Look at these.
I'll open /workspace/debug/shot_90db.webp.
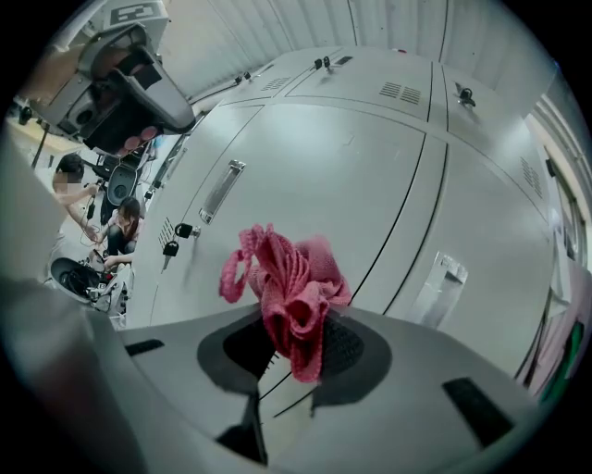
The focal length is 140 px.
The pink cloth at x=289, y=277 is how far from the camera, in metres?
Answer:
0.095
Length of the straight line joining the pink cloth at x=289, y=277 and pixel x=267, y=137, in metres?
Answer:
0.210
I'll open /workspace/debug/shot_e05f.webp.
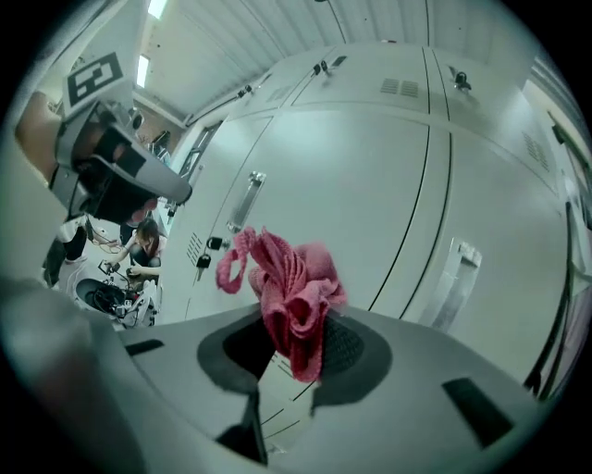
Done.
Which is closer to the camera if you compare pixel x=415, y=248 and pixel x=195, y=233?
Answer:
pixel x=415, y=248
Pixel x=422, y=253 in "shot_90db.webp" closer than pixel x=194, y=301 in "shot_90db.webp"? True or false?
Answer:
True
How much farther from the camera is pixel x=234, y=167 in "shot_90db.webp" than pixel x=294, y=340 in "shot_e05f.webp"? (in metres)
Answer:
0.113
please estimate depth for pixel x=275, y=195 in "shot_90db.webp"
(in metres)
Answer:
0.160
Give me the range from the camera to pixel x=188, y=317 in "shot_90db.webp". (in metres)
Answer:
0.172
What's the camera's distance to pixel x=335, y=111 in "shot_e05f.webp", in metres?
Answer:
0.183
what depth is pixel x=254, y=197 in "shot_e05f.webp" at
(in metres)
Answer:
0.218
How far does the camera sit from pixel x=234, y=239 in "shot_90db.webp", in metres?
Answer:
0.167
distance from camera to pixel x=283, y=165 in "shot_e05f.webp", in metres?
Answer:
0.204
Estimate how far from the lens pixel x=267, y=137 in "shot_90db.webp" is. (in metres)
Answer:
0.191
